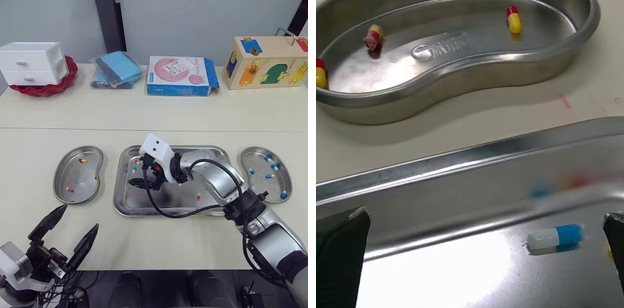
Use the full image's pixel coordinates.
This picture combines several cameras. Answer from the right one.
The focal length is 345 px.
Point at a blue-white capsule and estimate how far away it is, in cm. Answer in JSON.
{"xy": [555, 239], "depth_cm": 14.5}
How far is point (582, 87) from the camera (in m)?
0.198
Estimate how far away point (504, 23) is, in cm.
23.6
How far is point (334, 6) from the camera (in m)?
0.218
